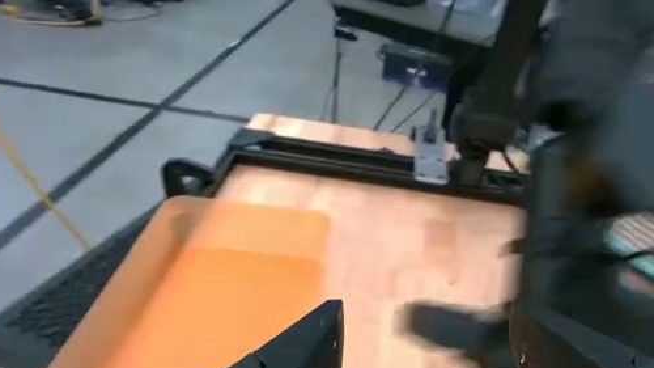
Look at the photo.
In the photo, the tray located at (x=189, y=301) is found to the left of the gripper.
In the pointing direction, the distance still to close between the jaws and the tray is three hundred two millimetres.
